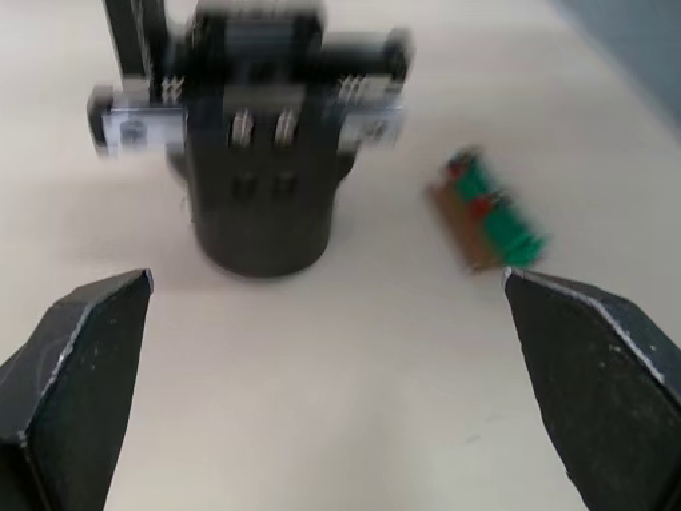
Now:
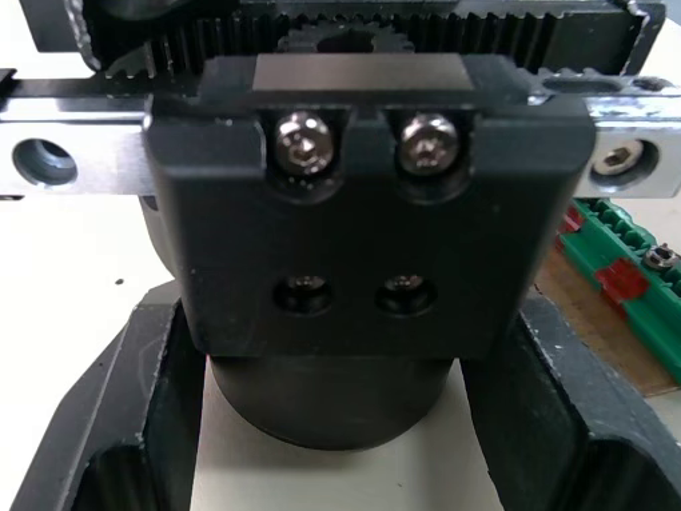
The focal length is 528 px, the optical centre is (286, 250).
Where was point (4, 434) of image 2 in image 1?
hidden
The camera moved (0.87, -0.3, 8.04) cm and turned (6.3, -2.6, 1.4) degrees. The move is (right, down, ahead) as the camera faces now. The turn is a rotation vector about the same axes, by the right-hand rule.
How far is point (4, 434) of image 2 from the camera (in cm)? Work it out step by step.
Match in image 1: hidden, so can't triangulate
Estimated depth ≈ 9.5 cm
